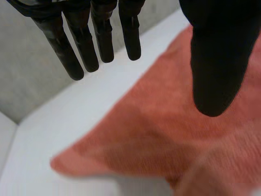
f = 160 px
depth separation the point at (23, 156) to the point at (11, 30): 120 mm
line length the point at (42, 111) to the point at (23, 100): 92 mm
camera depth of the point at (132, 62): 557 mm
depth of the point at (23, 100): 641 mm
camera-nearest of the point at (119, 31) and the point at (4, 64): the point at (4, 64)
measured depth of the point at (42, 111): 630 mm
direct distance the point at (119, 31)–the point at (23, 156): 580 mm
